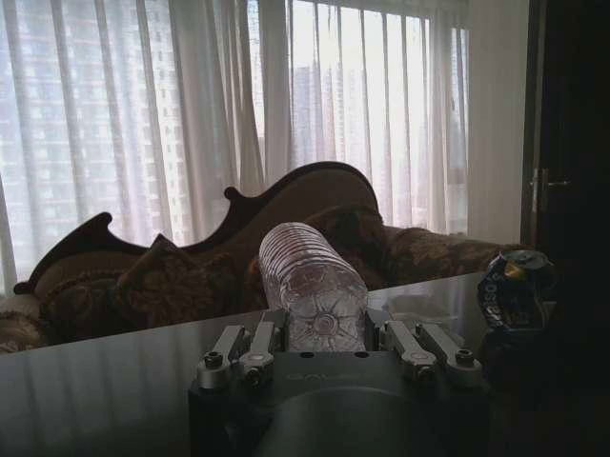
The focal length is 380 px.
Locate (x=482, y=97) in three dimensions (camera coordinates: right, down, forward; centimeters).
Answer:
(108.2, -81.9, 227.3)

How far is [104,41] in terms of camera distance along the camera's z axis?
2.009m

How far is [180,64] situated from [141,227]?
0.975 metres

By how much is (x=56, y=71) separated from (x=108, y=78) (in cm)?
24.0

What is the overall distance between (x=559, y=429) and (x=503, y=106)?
225.9 cm

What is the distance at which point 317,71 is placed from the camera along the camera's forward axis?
2.506 meters

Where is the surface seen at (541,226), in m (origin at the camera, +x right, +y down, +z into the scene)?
(1.287, -0.028, 2.022)

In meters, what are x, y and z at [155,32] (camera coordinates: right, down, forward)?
(-0.847, -1.123, 2.099)

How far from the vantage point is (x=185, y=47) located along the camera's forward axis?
216.3cm

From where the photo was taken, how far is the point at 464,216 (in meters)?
3.083

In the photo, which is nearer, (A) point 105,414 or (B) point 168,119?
(A) point 105,414

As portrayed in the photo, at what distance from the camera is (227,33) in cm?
225.2

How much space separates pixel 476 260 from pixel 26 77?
2.287 meters

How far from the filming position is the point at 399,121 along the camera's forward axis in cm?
276.9

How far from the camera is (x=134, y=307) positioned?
1.292 metres

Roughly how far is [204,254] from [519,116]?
183.4cm

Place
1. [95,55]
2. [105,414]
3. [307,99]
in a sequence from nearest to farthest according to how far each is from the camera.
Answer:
1. [105,414]
2. [95,55]
3. [307,99]

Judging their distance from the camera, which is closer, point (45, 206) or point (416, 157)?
point (45, 206)

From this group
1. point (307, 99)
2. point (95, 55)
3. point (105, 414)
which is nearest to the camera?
point (105, 414)

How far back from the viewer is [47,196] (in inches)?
78.27

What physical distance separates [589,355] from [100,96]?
2.341 m

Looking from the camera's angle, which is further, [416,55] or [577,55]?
[416,55]

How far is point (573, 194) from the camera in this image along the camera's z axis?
2.022 meters
